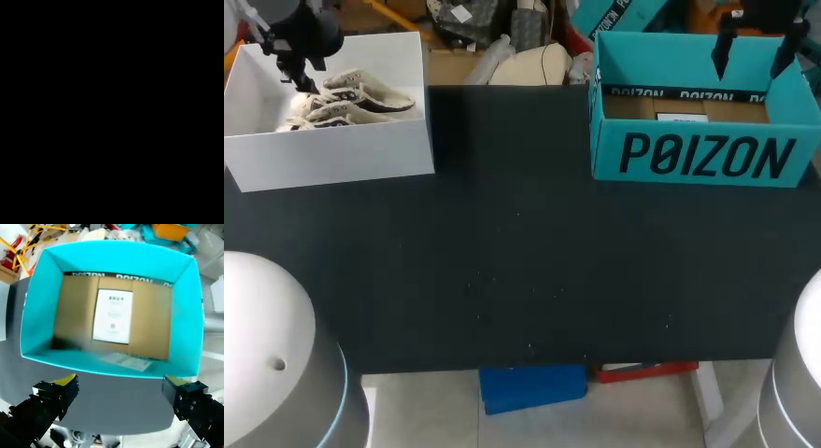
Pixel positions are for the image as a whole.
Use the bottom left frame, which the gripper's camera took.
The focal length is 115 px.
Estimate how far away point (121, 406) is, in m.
0.35
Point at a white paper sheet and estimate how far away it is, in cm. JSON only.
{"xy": [113, 315], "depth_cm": 34.3}
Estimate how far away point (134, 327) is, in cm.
34.3
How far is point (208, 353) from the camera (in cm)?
42.7
